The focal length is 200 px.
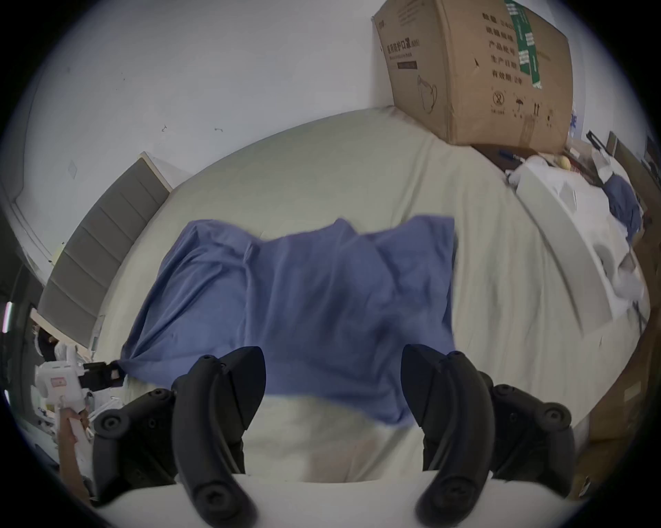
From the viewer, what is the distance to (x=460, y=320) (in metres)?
0.169

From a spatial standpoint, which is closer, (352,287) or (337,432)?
(337,432)

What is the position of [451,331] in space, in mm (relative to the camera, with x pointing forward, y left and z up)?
(166, -122, -67)

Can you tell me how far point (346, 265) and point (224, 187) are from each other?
56.3 centimetres

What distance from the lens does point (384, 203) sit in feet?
0.966

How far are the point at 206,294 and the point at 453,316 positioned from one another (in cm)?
35.1

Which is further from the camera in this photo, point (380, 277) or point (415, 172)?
point (415, 172)

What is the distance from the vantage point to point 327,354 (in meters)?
0.170

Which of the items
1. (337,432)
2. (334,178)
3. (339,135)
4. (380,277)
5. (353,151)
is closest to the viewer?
(337,432)

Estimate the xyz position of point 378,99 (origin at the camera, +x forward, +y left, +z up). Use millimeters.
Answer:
(722, -236, 814)

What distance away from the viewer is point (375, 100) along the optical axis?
73.0 centimetres

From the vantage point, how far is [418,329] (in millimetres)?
167

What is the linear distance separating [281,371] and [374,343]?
95 millimetres

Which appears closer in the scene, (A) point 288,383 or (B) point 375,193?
(A) point 288,383

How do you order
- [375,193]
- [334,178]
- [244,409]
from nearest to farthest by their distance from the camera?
[244,409], [375,193], [334,178]

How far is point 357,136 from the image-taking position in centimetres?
50.8

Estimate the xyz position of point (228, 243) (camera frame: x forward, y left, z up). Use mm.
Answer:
(319, 181, 36)

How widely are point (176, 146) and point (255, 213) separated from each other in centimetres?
110.7

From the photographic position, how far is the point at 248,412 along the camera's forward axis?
0.250ft

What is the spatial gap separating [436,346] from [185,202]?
3.048ft

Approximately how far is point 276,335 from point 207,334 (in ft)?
0.425

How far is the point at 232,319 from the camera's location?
0.792 ft

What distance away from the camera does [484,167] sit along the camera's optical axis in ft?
0.972
